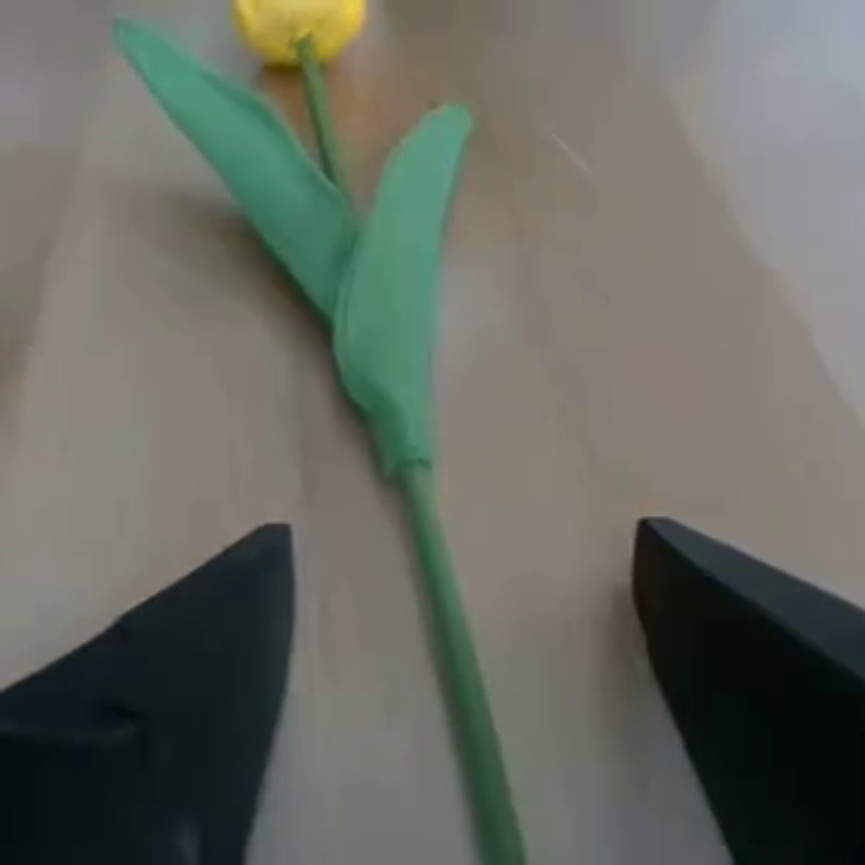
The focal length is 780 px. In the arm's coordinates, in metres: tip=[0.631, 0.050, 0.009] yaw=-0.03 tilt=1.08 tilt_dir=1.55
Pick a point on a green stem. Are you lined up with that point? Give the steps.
Green stem: at (500, 830)
Spot straight below the gripper: (454, 560)
Error right in the picture ≈ 0.003 m
Error up in the picture ≈ -0.036 m
Picture right, in the arm's axes = (cos(yaw), sin(yaw)) = (cos(-0.03), sin(-0.03)) = (1.000, -0.030)
Picture up, in the arm's axes = (-sin(yaw), cos(yaw)) = (0.030, 1.000)
Move = error right · picture right + error up · picture up = 0.003 · (1.000, -0.030) + (-0.036) · (0.030, 1.000) = (0.002, -0.036) m
Goal = tip + move = (0.631, 0.050) + (0.002, -0.036) = (0.633, 0.014) m
Length of the move = √(0.002² + (-0.036)²) = 0.036 m
Lined up (within 0.02 m)? 0.036 ≥ 0.02, so no
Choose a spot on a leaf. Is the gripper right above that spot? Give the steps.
Leaf: at (383, 364)
Spot straight below the gripper: (454, 560)
Error right in the picture ≈ -0.010 m
Error up in the picture ≈ 0.025 m
Picture right, in the arm's axes = (cos(yaw), sin(yaw)) = (cos(-0.03), sin(-0.03)) = (1.000, -0.030)
Picture up, in the arm's axes = (-sin(yaw), cos(yaw)) = (0.030, 1.000)
Move = error right · picture right + error up · picture up = -0.010 · (1.000, -0.030) + 0.025 · (0.030, 1.000) = (-0.009, 0.025) m
Goal = tip + move = (0.631, 0.050) + (-0.009, 0.025) = (0.622, 0.075) m
Length of the move = √((-0.009)² + 0.025²) = 0.027 m
Lined up (within 0.02 m)? 0.027 ≥ 0.02, so no
